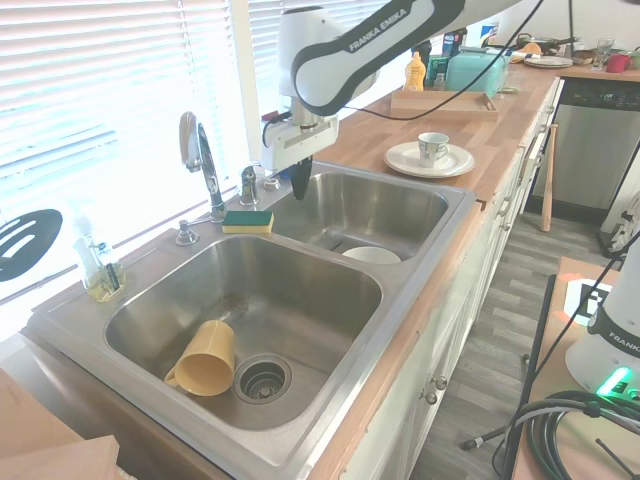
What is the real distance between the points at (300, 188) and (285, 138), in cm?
13.6
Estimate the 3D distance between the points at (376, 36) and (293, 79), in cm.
13.3
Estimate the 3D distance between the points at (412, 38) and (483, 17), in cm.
10.1
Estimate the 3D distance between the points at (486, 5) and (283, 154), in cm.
37.8
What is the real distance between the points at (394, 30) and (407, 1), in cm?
3.4
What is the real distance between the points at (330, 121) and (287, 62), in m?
0.168
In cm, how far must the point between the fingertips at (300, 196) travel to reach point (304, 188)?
2.7
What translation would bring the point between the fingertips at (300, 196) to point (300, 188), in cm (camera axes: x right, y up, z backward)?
0.1, 1.3, 3.0
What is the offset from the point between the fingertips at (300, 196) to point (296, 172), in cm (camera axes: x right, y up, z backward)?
-0.5, 4.2, 5.3
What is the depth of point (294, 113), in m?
0.695
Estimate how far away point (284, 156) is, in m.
0.717
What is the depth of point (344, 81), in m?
0.545
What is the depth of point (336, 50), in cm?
53.1
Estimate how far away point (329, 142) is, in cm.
81.6
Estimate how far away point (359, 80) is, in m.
0.544
